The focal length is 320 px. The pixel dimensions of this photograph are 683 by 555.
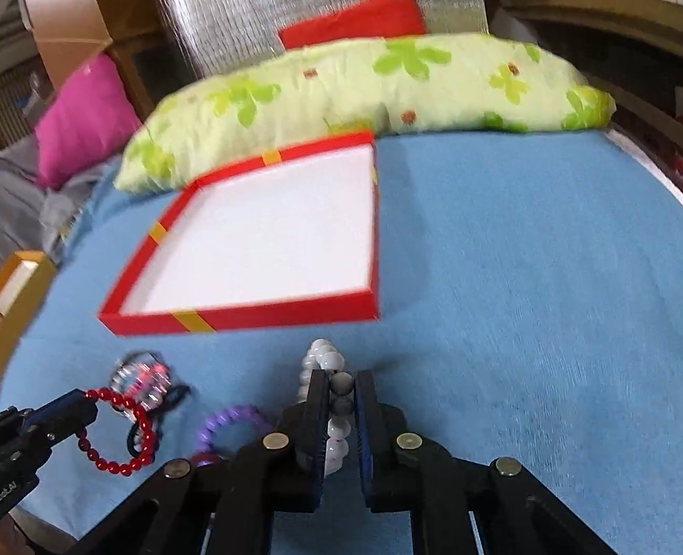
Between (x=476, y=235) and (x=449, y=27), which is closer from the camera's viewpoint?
(x=476, y=235)

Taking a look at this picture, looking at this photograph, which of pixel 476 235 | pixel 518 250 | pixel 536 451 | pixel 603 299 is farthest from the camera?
pixel 476 235

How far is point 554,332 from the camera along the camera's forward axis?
0.550ft

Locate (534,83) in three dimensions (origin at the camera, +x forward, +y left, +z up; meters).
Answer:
(0.326, -0.264, 0.271)

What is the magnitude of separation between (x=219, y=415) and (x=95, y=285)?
344 millimetres

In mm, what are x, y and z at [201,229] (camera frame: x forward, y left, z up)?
(355, 166, 59)

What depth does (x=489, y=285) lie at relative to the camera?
20.6 centimetres

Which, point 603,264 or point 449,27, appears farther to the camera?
point 449,27

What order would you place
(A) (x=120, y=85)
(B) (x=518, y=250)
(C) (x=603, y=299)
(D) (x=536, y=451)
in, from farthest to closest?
(A) (x=120, y=85) → (B) (x=518, y=250) → (C) (x=603, y=299) → (D) (x=536, y=451)

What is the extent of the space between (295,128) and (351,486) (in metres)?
0.412

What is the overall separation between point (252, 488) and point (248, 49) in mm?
1153

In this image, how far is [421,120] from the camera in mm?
367

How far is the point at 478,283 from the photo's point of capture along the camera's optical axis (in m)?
0.210

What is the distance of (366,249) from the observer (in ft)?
0.838

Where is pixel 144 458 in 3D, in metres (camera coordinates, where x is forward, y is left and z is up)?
(0.162, 0.134, -0.121)

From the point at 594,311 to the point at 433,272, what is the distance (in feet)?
0.400

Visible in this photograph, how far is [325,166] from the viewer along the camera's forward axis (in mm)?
376

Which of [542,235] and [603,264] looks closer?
[603,264]

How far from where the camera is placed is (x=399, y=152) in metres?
0.372

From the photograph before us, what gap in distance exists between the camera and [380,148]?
39.4 cm

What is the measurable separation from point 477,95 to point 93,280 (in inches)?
23.36

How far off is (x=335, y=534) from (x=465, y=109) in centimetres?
43.7

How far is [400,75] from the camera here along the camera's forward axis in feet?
1.128
